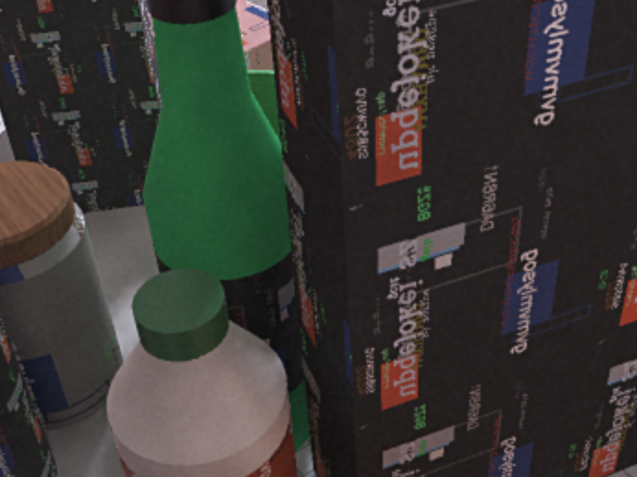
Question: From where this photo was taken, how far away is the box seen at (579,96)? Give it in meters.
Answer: 0.268 metres

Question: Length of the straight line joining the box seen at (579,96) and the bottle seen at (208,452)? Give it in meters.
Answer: 0.162 metres

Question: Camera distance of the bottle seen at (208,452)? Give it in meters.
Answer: 0.307 metres

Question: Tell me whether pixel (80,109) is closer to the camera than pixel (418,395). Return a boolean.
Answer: false

